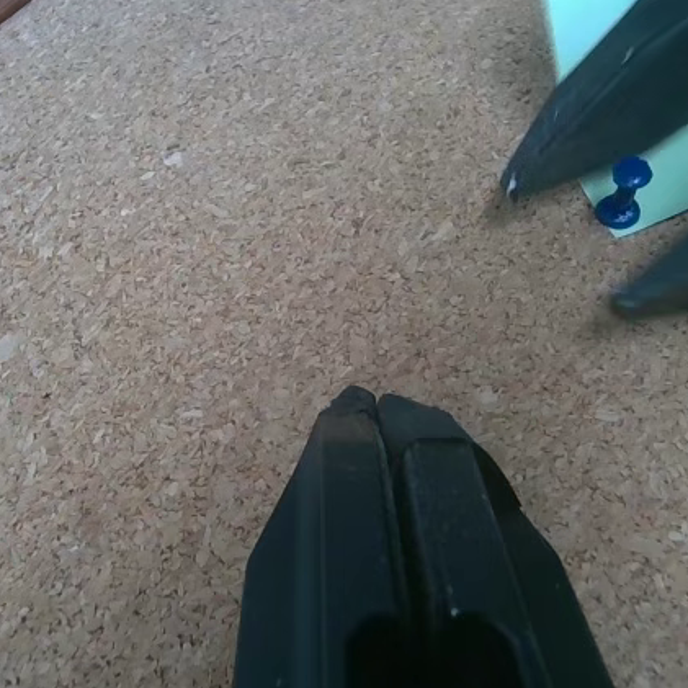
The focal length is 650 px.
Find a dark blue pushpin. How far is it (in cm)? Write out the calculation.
Location: (616, 211)
Opposite edges: (610, 228), (641, 159)
Size in pixels = √((641 − 610)² + (228 − 159)²) = 76 px
True size ≈ 1.3 cm
Distance from the camera = focal length × true size ÷ size in pixels = 650 × 1.3 ÷ 76 = 11.1 cm
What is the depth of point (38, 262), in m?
0.13
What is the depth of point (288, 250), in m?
0.13
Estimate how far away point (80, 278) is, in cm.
12.8
